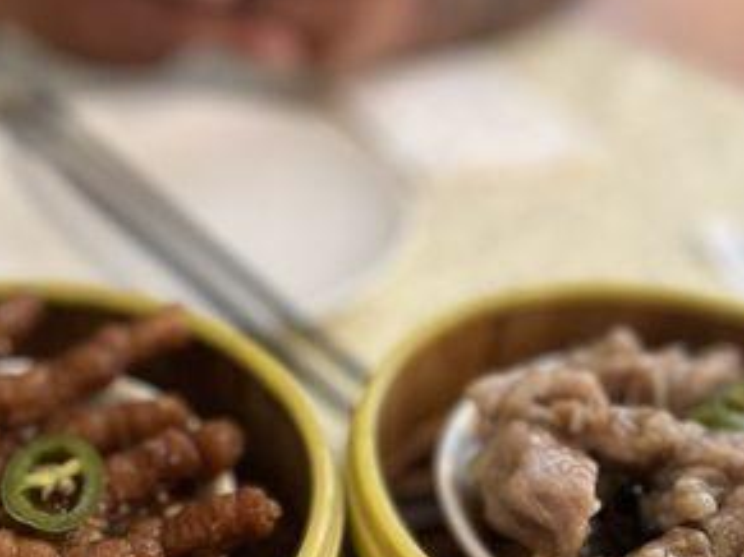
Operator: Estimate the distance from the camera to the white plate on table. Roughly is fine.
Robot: It's roughly 60 cm from the lens.
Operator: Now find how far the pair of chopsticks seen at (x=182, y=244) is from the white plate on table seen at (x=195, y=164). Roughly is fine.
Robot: 6 cm
